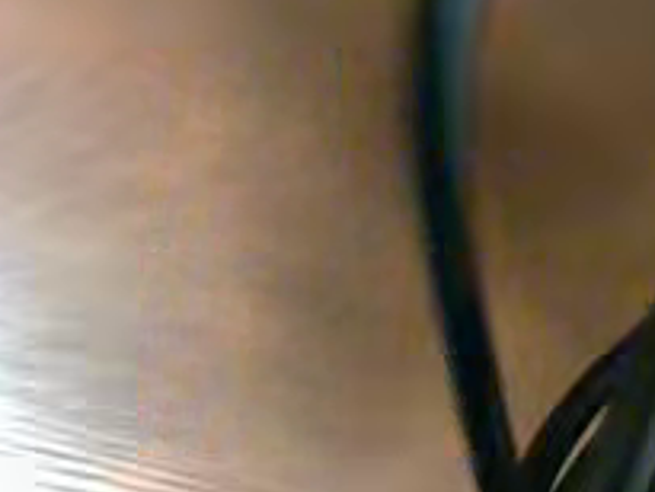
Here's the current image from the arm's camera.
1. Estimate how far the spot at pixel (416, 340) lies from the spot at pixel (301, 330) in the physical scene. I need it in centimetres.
That's roughly 2.0 cm.
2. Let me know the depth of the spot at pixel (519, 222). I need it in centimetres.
I'd estimate 14.2 cm.
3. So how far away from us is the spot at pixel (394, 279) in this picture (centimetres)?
The depth is 13.7 cm.
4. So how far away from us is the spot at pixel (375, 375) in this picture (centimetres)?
Somewhere near 14.6 cm.
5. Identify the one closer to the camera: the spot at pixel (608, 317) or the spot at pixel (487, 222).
That would be the spot at pixel (487, 222).
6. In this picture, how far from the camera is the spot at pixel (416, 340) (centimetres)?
The camera is 14.6 cm from the spot at pixel (416, 340).
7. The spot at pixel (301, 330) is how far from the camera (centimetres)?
Around 13.4 cm.
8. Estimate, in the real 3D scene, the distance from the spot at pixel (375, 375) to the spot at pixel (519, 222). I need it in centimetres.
That's roughly 2.9 cm.
